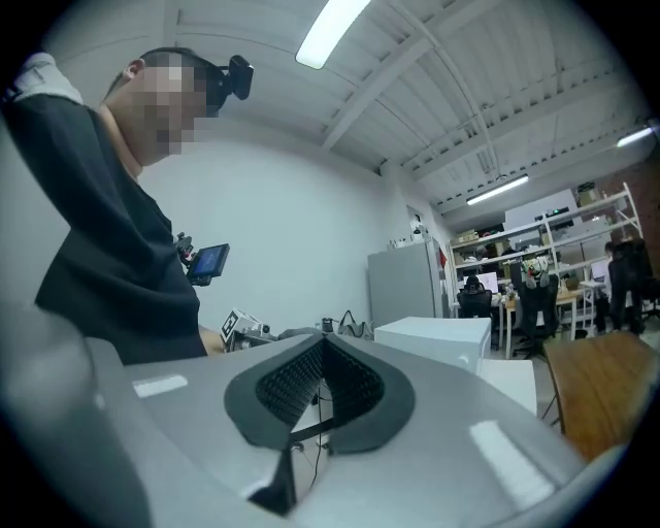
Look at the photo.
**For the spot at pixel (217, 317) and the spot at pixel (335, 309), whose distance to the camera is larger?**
The spot at pixel (335, 309).

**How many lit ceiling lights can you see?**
Three

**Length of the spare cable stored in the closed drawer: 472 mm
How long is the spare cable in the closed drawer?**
The spare cable is 472 mm long.

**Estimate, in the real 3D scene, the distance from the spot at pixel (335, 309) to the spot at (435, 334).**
80.8cm.

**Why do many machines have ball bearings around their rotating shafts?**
Ball bearings reduce friction and support the shaft so it can turn smoothly.

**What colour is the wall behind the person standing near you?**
White

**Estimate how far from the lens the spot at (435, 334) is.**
47.4cm.

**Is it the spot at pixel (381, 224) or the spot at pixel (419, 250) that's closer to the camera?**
The spot at pixel (419, 250).

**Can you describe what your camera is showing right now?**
A wide-angle view of a workshop-like office shows a person in a dark top standing close by on the left, with shelves, desks and office chairs in the background on the right.

